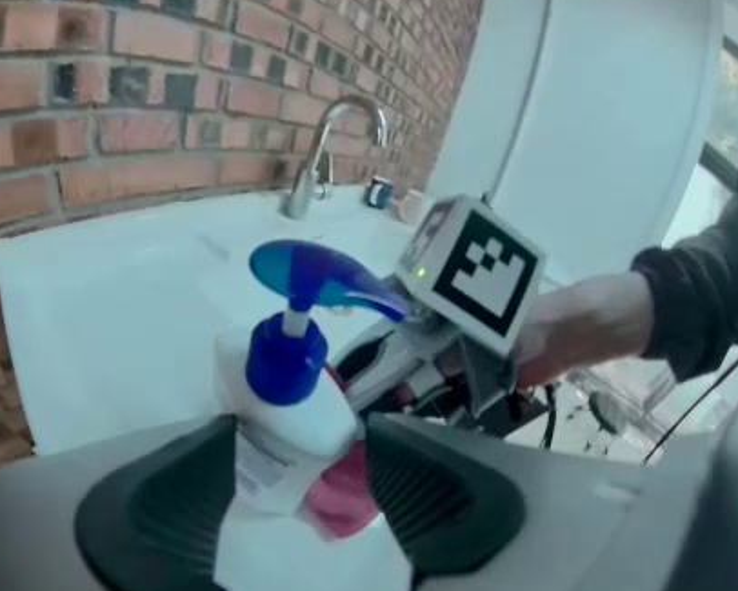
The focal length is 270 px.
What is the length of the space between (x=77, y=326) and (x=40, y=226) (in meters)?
0.153

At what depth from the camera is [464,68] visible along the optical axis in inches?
52.04

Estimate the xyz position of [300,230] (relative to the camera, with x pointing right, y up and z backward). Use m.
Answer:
(-0.130, 0.130, -0.516)

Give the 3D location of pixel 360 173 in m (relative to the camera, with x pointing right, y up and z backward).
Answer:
(-0.014, 0.398, -0.863)

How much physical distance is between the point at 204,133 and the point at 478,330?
43.3cm

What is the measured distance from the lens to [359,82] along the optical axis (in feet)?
1.976

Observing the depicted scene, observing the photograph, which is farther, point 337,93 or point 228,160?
point 337,93

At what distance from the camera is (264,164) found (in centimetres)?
47.1

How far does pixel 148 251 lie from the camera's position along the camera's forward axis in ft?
0.927

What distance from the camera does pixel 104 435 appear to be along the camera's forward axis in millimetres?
120

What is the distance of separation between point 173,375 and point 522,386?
271mm

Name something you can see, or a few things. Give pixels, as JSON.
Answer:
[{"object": "white plastic soap dispenser", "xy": [288, 411]}]

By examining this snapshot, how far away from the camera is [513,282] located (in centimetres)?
14.9

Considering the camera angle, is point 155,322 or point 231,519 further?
point 155,322

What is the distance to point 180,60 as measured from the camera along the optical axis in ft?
0.752

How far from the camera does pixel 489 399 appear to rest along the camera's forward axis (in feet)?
0.496

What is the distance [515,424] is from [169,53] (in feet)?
1.715

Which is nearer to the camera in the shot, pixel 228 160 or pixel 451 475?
pixel 451 475
